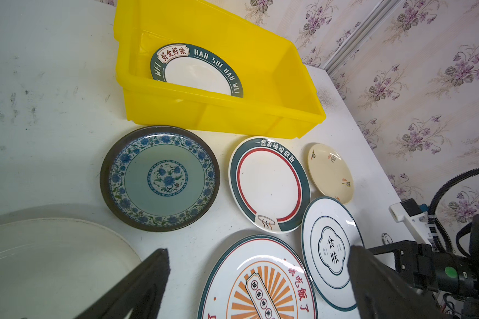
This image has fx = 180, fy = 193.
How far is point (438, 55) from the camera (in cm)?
57.2
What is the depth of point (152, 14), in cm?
35.4
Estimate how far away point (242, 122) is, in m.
0.337
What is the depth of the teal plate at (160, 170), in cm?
24.7
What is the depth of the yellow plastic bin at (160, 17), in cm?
36.7
